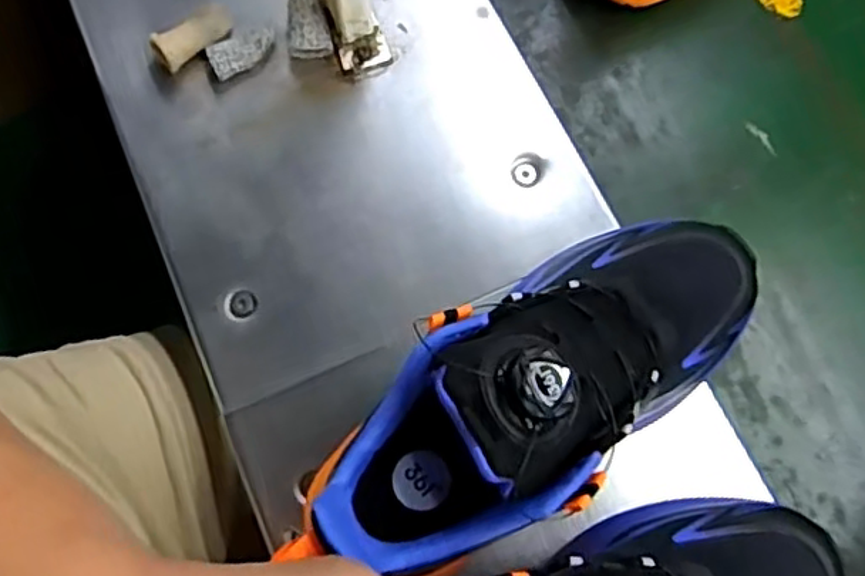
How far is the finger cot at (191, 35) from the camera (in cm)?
48.6
